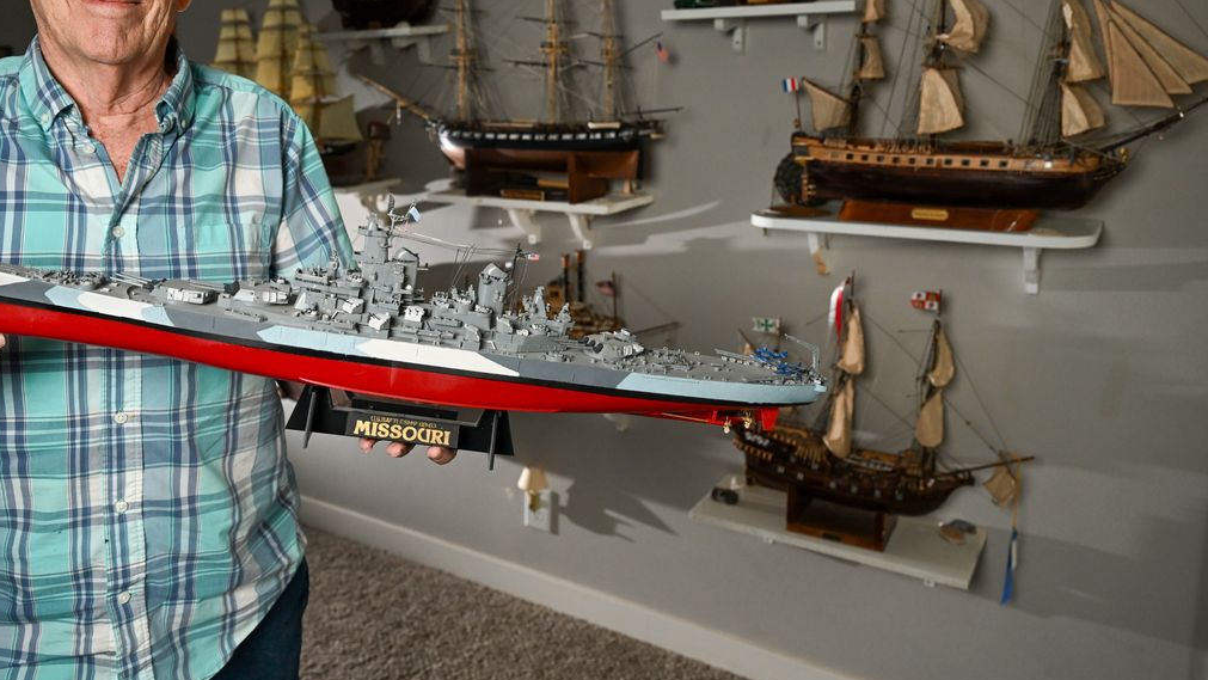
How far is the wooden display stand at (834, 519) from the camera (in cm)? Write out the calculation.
Edges: (785, 504), (891, 535)
Actual span ≈ 37.1 cm
Apparent span = √((891 - 785)² + (535 - 504)²) = 110 px
Focal length ≈ 900 px
Depth = focal length · actual span / apparent span = 900 · 37.1 / 110 = 303.5 cm
